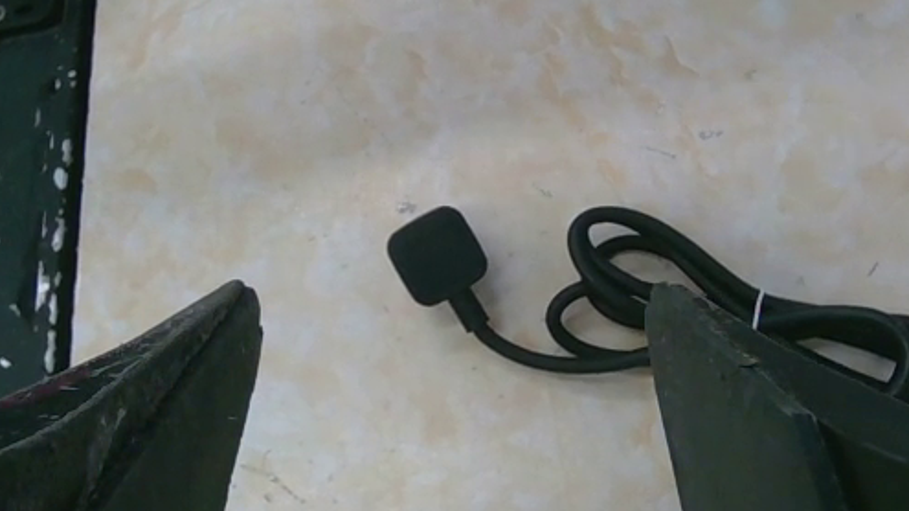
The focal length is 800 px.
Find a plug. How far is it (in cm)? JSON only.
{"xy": [432, 247], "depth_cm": 32.5}
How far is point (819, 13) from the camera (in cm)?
38.8
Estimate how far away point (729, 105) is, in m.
0.37
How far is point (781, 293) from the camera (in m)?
0.34
